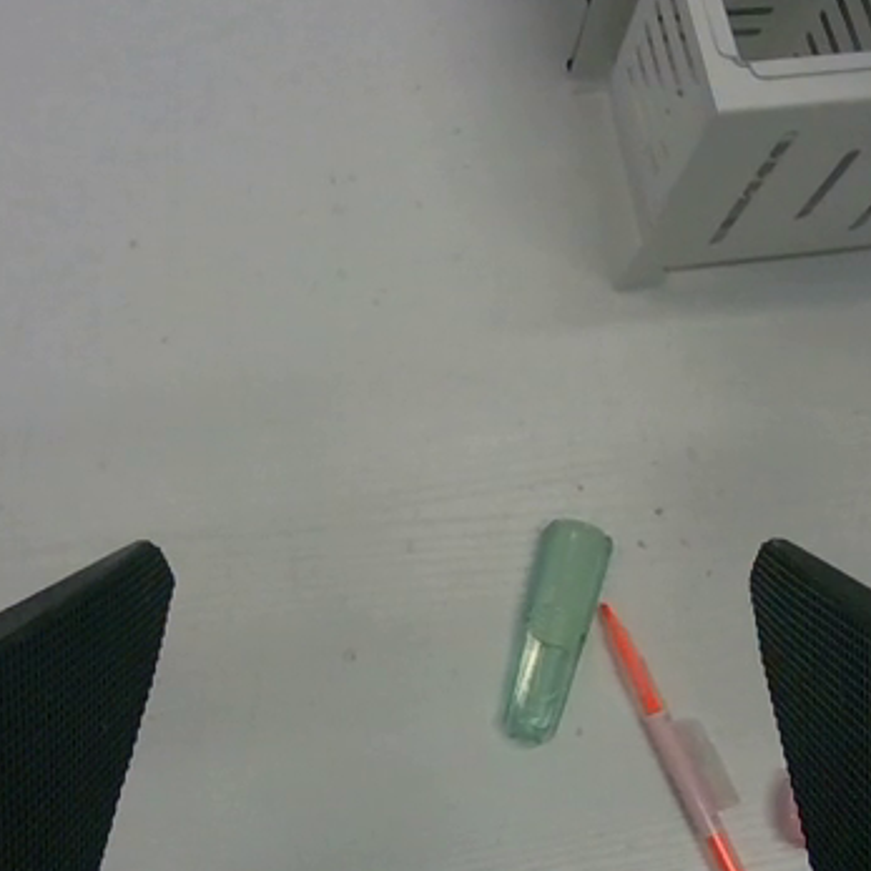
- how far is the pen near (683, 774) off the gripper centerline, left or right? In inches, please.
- Just about 3in to the right.
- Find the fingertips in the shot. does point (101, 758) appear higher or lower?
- In the shot, point (101, 758) appears lower than the fingertips.
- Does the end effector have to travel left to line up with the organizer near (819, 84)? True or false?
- false
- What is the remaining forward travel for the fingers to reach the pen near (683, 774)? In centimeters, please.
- Still 7cm.
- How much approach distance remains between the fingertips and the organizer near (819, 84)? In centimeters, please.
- That'd be 21cm.
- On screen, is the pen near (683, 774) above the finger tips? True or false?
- False.
